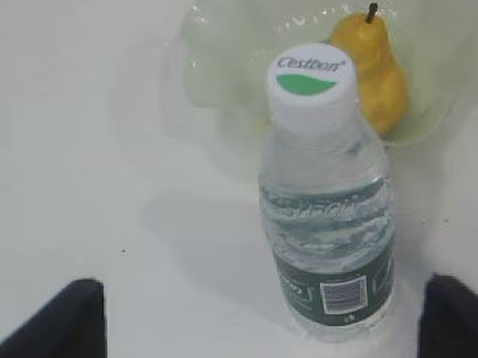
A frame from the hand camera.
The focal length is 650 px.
- Using the usual image convention with the origin at the top-left corner, which has a smaller row index: the bottle located at (325, 192) or the white cap located at (311, 81)?
1. the bottle
2. the white cap
- 2
- If the arm reached for the image centre instead of the bottle located at (325, 192), which way would it need to shift to reach the bottle located at (325, 192), left or right?
1. right
2. left
- 1
- Turn the image a quarter turn anticlockwise: which of the bottle located at (325, 192) or the white cap located at (311, 81) is then nearer the right-hand edge?
1. the bottle
2. the white cap
- 1
